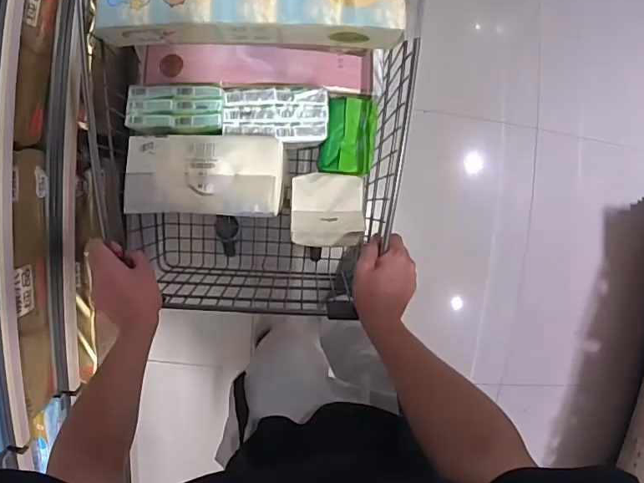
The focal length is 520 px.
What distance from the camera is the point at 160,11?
1.690 feet

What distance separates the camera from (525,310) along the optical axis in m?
1.490

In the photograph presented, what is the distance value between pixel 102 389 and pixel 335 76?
53.3 cm

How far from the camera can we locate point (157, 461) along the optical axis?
4.567 ft

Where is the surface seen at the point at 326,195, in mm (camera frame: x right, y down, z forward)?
(7, -64, 717)

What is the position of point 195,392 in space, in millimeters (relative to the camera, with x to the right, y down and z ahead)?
(-373, 450, 1457)

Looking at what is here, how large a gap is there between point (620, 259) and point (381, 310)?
1.198m

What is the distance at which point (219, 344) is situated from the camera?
4.767 ft

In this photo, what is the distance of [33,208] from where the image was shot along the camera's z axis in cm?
90.2

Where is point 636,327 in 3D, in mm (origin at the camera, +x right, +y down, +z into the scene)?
(1025, 257, 1421)

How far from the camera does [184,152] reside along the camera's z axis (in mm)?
658

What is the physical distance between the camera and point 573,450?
149.4 centimetres

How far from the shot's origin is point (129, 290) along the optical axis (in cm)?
59.5

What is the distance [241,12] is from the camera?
52.5 centimetres
